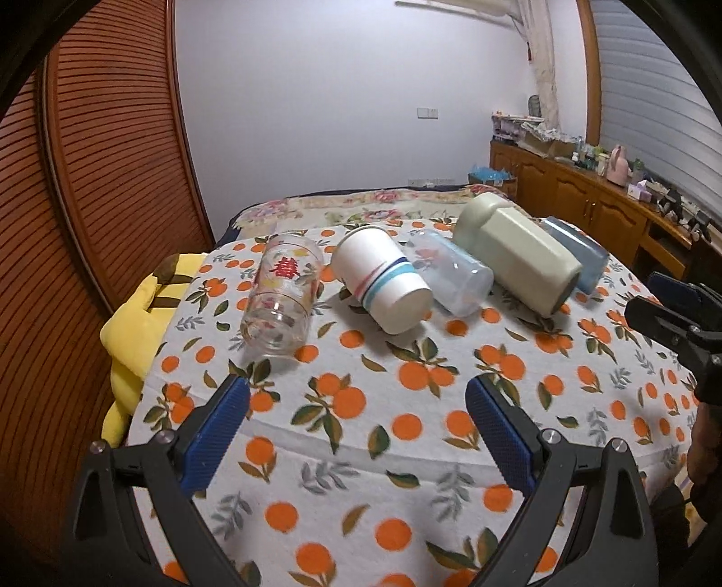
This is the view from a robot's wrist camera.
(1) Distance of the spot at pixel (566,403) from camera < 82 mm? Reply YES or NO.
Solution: NO
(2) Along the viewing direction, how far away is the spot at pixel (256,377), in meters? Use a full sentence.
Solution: In this image, the depth of the spot at pixel (256,377) is roughly 0.209 m.
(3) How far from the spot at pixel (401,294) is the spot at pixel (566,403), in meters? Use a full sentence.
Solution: The segment joining the spot at pixel (566,403) and the spot at pixel (401,294) has a length of 0.166 m.
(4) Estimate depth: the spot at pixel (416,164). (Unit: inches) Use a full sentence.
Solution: The spot at pixel (416,164) is at a depth of 78.8 in.
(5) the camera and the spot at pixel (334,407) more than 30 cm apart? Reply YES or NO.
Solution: NO
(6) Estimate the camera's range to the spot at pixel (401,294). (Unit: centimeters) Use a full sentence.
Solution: Relative to the camera, the spot at pixel (401,294) sits at a depth of 20.7 cm.
